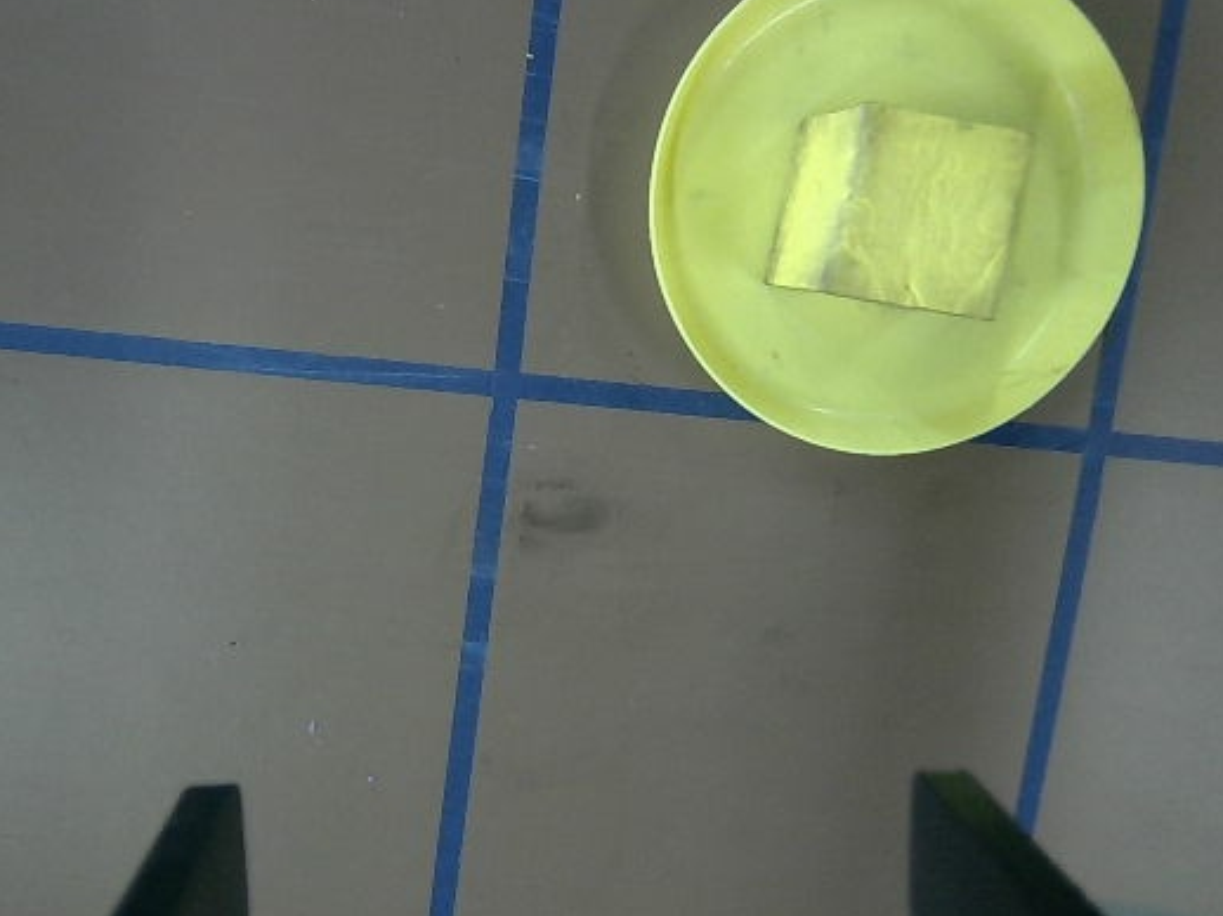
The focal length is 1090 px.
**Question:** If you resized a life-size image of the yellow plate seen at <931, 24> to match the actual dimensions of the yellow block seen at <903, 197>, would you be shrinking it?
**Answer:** yes

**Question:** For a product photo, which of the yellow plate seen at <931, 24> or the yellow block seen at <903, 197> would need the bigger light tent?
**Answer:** the yellow plate

